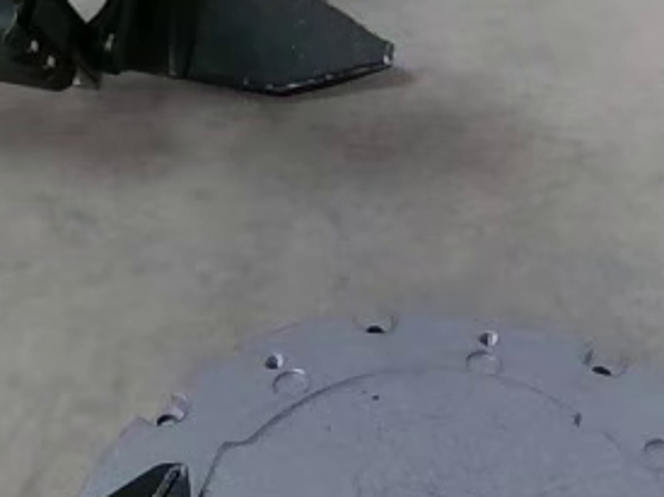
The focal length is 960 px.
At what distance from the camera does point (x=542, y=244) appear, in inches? 7.5 inches
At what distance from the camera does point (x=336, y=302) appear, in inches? 7.3 inches
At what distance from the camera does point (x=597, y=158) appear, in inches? 8.4 inches
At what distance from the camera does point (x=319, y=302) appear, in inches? 7.3 inches
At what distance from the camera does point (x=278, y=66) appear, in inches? 9.0 inches
